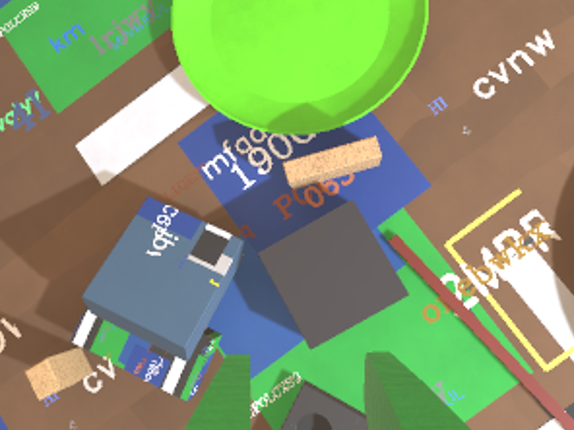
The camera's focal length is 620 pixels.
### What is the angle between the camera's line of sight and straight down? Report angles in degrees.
7 degrees.

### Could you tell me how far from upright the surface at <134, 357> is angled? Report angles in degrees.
90 degrees.

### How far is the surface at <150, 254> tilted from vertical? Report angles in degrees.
64 degrees.

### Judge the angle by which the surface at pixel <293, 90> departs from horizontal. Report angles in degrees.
0 degrees.

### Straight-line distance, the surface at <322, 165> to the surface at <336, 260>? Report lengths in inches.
3 in.

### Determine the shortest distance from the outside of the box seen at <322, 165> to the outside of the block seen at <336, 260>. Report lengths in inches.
1 in.

